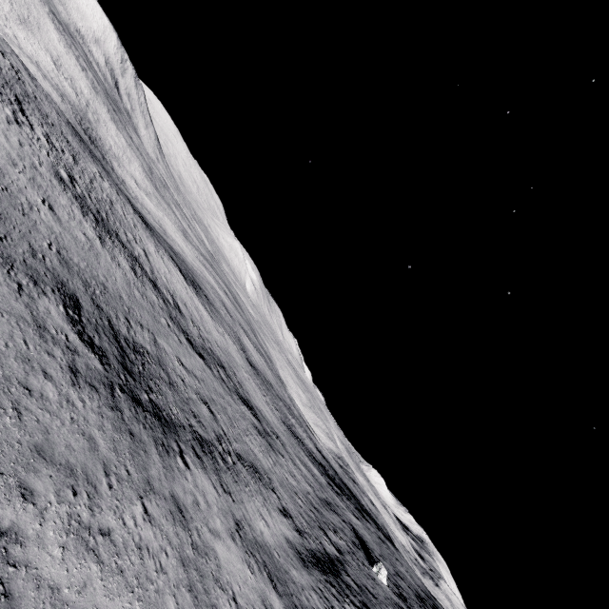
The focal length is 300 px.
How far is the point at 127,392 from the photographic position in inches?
534

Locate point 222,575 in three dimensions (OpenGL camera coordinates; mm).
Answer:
(-3115, -10245, -11523)

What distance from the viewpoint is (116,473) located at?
997cm

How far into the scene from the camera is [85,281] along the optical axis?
16.8m

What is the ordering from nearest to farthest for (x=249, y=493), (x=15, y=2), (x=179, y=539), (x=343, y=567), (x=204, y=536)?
1. (x=179, y=539)
2. (x=204, y=536)
3. (x=249, y=493)
4. (x=343, y=567)
5. (x=15, y=2)

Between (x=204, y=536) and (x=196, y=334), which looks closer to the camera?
(x=204, y=536)

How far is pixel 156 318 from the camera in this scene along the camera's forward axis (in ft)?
78.8

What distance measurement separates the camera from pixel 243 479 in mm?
18844

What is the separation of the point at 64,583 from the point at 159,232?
231 feet

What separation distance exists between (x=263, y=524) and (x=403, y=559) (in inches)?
2137

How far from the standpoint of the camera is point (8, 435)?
25.2ft

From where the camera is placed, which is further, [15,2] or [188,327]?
[15,2]

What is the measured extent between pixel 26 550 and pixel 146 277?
24268mm

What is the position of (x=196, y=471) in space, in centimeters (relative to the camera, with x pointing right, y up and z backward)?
(-516, -797, -1454)

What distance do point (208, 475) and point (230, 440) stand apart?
19.6 feet

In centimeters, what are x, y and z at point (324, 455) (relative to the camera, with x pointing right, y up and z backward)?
(471, -3644, -7356)

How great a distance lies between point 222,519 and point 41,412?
9.18 metres

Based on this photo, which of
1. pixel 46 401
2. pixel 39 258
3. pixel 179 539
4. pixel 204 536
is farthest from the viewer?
pixel 39 258

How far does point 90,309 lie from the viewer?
614 inches

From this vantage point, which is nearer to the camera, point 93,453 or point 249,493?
point 93,453

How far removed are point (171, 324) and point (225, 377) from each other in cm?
878

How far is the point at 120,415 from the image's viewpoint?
12.1 m

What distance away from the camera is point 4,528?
6.37m
